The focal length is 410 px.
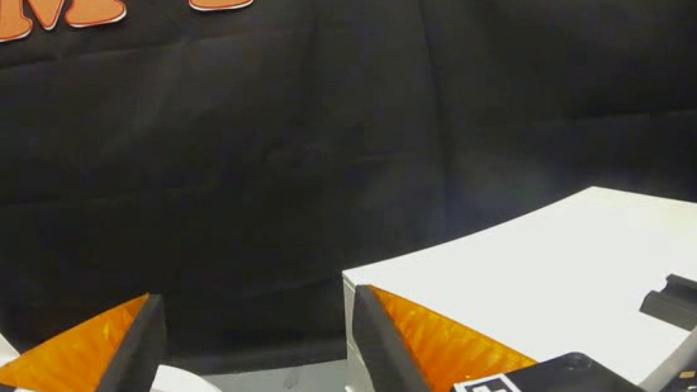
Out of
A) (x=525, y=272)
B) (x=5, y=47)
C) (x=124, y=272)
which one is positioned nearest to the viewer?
(x=525, y=272)

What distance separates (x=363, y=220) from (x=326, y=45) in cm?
63.4

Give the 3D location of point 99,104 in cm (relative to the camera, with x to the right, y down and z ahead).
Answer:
(-67.7, -27.1, 94.0)

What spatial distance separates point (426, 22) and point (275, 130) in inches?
25.14

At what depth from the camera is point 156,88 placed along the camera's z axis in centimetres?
98.8

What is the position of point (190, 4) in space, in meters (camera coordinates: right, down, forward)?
(-0.423, -0.606, 0.951)

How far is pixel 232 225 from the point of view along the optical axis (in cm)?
118.1

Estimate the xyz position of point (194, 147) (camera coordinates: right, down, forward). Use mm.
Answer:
(-428, -149, 1075)

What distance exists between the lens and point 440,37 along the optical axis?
118.4 centimetres

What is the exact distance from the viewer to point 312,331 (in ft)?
4.581

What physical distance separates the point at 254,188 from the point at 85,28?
0.728m

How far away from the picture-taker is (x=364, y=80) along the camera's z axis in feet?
3.918

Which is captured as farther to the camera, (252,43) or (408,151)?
(408,151)

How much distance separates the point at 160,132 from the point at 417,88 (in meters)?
0.802

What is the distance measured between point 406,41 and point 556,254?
92.4 centimetres

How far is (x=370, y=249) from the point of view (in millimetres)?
1362

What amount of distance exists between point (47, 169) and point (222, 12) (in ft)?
2.430

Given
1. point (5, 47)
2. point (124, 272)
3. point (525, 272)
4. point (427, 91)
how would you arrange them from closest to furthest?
point (525, 272)
point (5, 47)
point (124, 272)
point (427, 91)

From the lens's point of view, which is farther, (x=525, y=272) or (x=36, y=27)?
(x=36, y=27)

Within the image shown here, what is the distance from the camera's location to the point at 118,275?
1109 millimetres

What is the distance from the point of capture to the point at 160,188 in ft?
3.519

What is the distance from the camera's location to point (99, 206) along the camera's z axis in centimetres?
102.4
